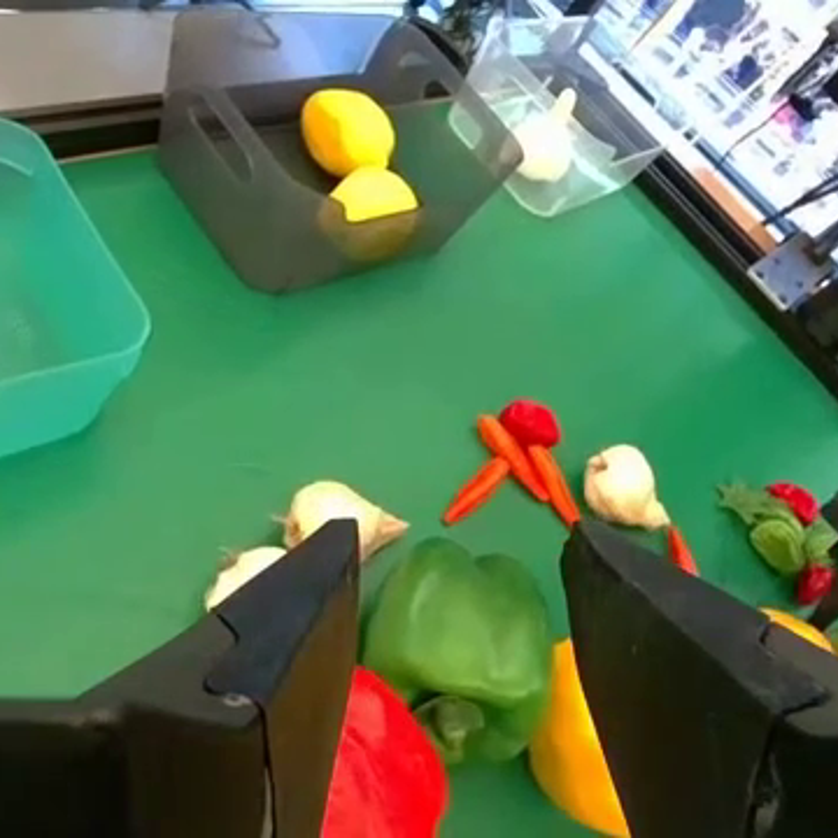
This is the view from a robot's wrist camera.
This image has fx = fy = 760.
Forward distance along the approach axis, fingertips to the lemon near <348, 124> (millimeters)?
around 414 millimeters
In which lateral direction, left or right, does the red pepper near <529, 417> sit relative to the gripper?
right
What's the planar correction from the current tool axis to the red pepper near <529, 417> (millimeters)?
79 millimeters right, 88 millimeters down
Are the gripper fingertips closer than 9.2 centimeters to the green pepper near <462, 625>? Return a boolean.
false
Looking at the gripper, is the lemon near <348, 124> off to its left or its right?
left
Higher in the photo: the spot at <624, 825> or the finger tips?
the finger tips
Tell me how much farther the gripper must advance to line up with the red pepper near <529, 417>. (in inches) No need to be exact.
around 12 inches
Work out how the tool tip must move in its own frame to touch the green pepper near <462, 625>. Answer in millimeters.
23 millimeters right, 111 millimeters down, 144 millimeters forward
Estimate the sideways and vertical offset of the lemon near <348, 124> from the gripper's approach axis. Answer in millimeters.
27 millimeters left, 73 millimeters up
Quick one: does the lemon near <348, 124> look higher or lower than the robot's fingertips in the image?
higher
